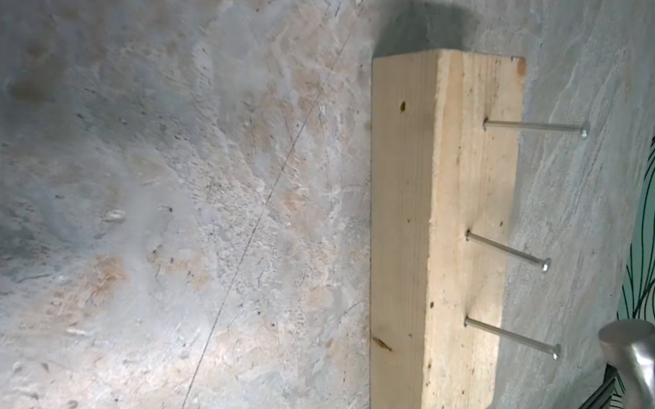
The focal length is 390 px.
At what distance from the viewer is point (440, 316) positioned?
20.0cm

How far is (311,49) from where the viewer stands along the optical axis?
0.567ft

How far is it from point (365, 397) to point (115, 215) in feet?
0.57

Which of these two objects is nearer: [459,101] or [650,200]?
[459,101]

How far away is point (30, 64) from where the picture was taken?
0.11 meters

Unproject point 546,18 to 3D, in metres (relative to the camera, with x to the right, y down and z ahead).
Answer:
(0.164, -0.130, 0.298)

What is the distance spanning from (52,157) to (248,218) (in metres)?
0.07

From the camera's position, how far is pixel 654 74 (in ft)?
1.62

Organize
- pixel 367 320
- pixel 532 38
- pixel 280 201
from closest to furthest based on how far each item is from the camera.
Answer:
pixel 280 201, pixel 367 320, pixel 532 38

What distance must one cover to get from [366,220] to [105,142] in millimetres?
128

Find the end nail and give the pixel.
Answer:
(512, 338)

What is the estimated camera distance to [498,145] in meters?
0.21

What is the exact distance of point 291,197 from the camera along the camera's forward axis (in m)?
0.18

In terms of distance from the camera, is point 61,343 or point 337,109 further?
point 337,109

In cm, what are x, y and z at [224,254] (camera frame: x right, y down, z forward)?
(-4.2, 2.0, 16.1)

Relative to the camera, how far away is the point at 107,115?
12.8 centimetres

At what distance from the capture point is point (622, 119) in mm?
447

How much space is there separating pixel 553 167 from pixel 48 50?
1.214 ft
